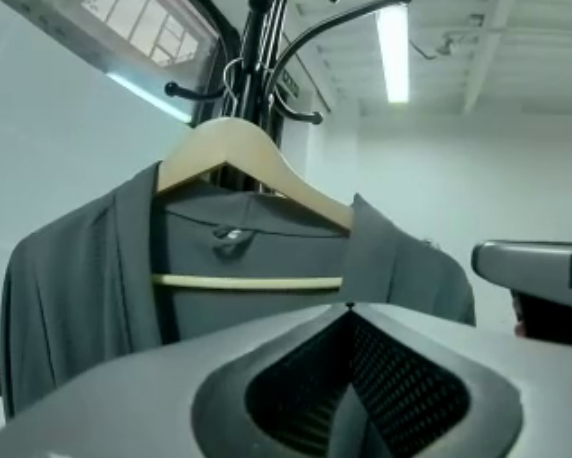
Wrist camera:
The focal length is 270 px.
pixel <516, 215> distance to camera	2.20 m
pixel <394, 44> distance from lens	1.39 m
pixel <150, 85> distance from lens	1.34 m
